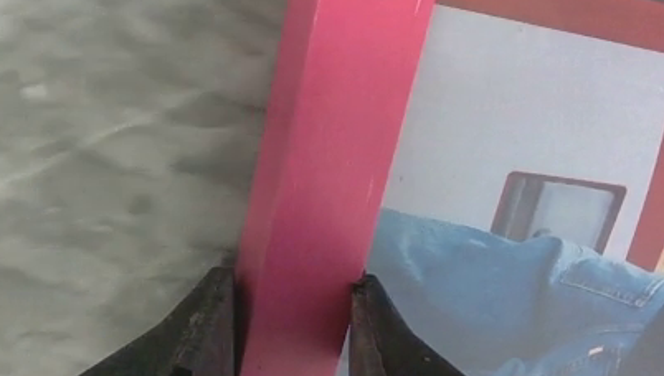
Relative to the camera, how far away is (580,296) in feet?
0.579

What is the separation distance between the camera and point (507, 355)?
177mm

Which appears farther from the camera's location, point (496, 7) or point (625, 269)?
point (625, 269)

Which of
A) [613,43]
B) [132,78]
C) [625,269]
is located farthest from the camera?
[625,269]

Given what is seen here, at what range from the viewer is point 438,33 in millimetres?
143

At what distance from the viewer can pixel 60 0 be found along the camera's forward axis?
0.123 meters

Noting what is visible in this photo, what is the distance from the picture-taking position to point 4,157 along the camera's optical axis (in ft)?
0.426

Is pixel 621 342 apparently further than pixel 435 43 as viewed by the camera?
Yes

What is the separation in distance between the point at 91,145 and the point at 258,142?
0.032 metres

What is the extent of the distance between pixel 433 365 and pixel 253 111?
67 mm

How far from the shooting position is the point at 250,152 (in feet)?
0.470

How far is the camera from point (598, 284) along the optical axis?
17.7 centimetres

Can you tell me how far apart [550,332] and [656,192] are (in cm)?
4.2

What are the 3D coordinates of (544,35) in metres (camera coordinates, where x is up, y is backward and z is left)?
(0.032, -0.150, -0.044)

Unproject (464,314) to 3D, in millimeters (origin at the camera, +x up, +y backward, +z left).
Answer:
(-30, -169, -31)

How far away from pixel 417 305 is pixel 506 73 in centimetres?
5.6

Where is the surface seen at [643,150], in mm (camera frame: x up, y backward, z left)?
(9, -166, -72)

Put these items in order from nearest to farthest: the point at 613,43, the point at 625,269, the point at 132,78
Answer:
the point at 132,78 < the point at 613,43 < the point at 625,269

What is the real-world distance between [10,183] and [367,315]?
71mm

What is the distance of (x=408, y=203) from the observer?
15.5 cm

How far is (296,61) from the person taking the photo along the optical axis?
12.9 centimetres

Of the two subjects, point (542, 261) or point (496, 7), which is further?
point (542, 261)
